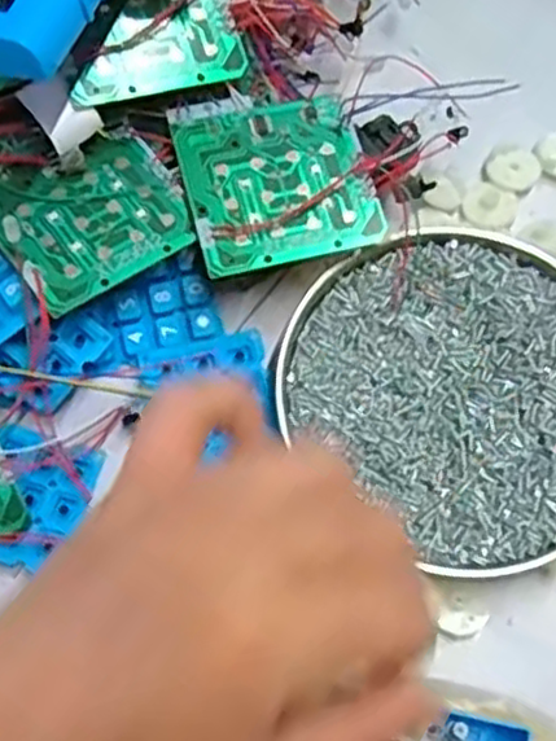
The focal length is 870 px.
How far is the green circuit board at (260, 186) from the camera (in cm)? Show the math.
Edges: (184, 193), (360, 154)
Physical size: about 7.1 cm
Size in pixels = sqrt((360 - 184)^2 + (193 - 154)^2) = 180 px
Distance from the camera = focal length * physical size / size in pixels = 870 * 7.1 / 180 = 34.3 cm
